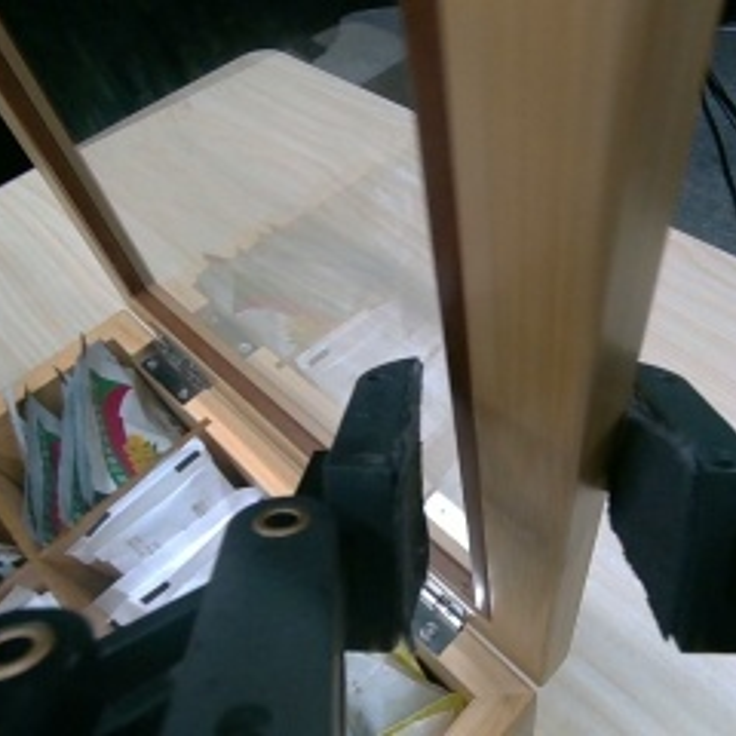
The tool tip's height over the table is 18 centimetres.
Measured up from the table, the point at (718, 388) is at 0 centimetres.
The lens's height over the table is 28 centimetres.
